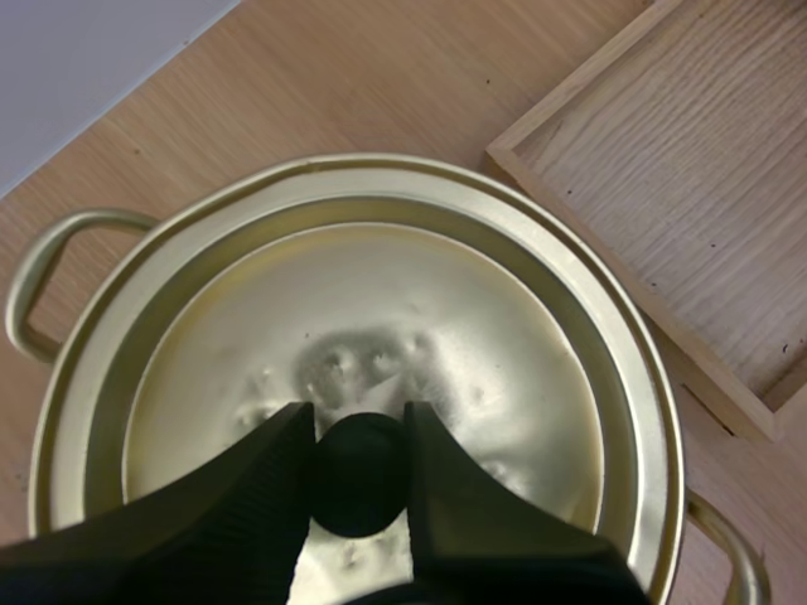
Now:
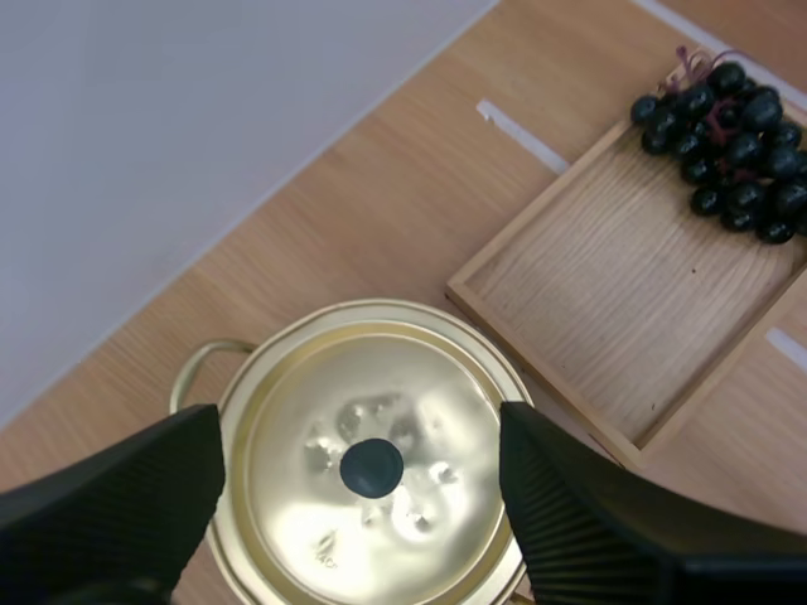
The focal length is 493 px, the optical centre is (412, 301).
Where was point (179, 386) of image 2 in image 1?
[19, 285]
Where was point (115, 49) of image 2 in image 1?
out of view
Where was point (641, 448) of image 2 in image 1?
[774, 409]
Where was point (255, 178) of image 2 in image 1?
out of view
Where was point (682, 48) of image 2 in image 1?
out of view
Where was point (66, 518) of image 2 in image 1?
on the gripper
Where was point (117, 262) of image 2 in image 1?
out of view
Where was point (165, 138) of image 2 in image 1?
out of view
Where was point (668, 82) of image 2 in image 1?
out of view
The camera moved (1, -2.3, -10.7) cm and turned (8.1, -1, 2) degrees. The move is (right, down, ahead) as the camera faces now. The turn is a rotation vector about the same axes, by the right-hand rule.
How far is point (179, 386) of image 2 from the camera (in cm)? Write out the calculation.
Match in image 1: (19, 285)
Lens distortion: small
With the camera's turn undone = (19, 285) rotated by (-8.1, 1, -2) degrees = (31, 368)
Shift in x = 31 - 179 = -148 px
Pixels from centre = 31 - 412 = -381 px
Depth = (focal length * move right - pixels from centre * move ahead) / shift = (493 * 1 - (-381) * (-10.7)) / (-148) = (493 - 4076.7) / (-148) = -3583.7 / (-148) = 24.2 cm
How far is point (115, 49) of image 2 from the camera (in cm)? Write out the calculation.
Match in image 1: out of view, so can't triangulate
Estimated depth ≈ 20.9 cm
